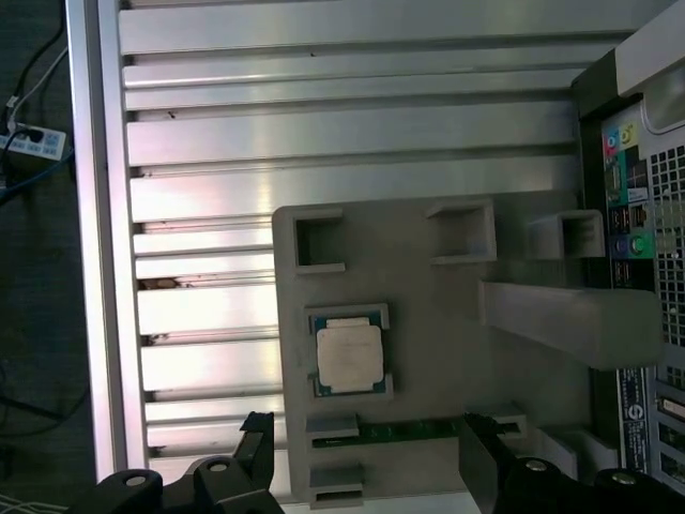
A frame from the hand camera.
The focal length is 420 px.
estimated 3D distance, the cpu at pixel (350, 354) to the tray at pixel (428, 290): 7 cm
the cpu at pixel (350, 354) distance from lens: 28 cm
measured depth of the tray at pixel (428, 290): 30 cm
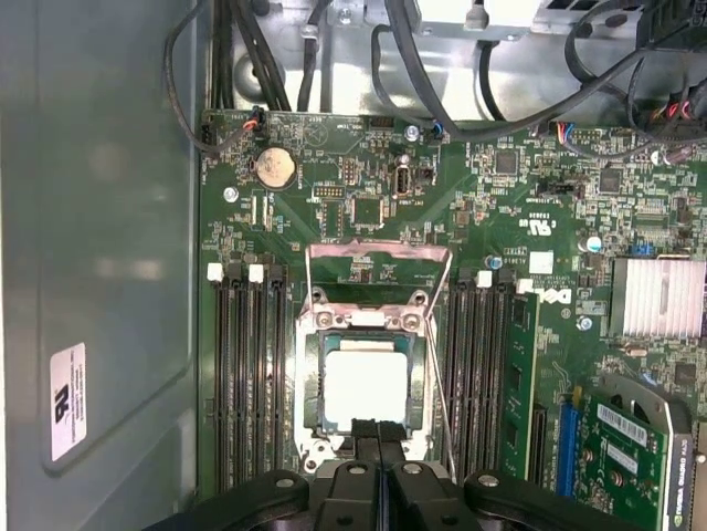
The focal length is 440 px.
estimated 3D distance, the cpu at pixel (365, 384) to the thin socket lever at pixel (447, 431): 6 cm
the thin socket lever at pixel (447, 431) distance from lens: 24 cm
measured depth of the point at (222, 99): 24 cm
